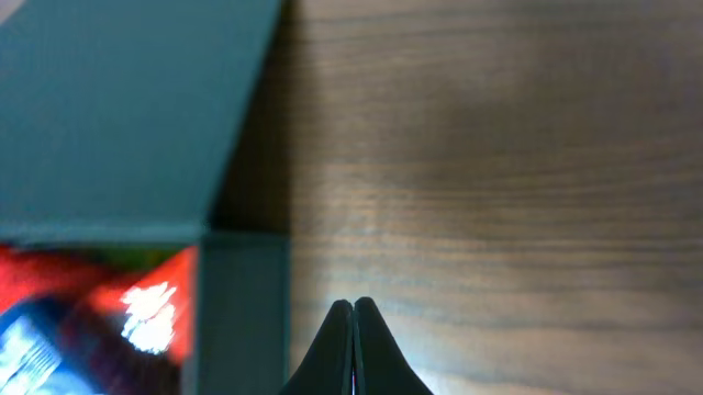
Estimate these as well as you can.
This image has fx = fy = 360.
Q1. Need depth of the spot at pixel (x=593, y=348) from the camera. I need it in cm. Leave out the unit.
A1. 16.0

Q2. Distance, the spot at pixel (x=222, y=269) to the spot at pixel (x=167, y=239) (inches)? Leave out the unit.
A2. 0.9

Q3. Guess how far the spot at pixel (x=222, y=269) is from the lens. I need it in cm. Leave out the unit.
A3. 13.3

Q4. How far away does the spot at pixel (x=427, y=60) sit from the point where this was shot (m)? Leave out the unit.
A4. 0.191

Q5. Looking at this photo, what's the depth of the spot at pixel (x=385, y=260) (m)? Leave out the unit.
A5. 0.183

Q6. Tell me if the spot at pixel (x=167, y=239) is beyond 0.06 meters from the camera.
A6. yes

